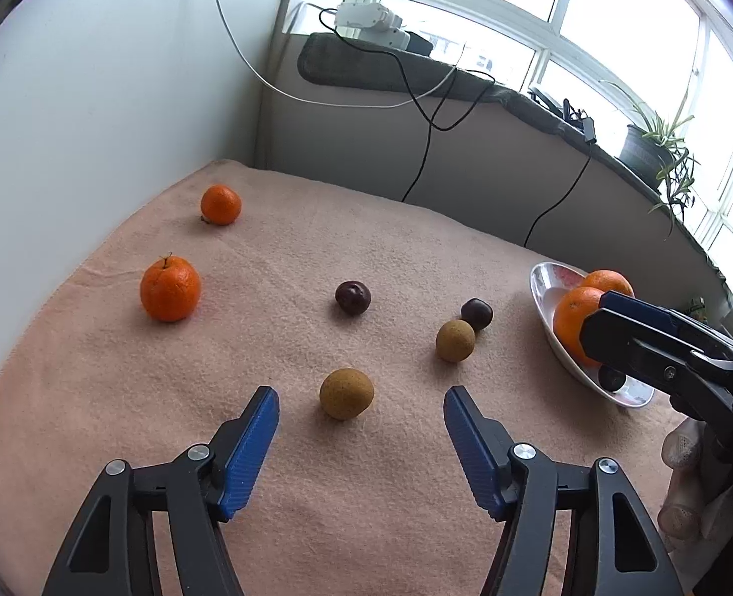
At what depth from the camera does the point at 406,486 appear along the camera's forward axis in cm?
12.8

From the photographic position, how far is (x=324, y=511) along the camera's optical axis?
110 millimetres

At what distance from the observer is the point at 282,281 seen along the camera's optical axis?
0.21m

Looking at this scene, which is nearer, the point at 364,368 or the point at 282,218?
the point at 364,368

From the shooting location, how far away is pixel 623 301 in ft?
0.48

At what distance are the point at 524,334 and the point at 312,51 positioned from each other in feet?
1.50

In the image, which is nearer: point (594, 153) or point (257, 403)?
point (257, 403)

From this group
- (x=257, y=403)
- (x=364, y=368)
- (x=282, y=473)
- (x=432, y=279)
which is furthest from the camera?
(x=432, y=279)

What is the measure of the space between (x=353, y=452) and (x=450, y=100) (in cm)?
45.7

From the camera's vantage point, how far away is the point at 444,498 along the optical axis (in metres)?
0.13

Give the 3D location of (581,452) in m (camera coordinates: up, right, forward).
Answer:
(-0.107, 0.154, 0.158)

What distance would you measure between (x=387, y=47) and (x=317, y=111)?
0.491 ft

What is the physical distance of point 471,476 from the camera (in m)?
0.08

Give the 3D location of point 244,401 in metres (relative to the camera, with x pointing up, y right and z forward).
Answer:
(-0.052, -0.061, 0.140)

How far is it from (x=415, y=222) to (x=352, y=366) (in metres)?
0.20

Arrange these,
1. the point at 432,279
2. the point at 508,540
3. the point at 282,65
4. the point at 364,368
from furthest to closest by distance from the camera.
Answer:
1. the point at 282,65
2. the point at 432,279
3. the point at 364,368
4. the point at 508,540

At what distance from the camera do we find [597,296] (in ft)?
0.63

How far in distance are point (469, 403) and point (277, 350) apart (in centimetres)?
11.2

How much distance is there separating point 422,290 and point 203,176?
0.884ft

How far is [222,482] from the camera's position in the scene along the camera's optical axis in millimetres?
61

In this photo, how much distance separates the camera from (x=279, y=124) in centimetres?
42.6

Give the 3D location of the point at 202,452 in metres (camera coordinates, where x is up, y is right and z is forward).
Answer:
(-0.042, -0.045, 0.068)

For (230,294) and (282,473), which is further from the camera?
(230,294)
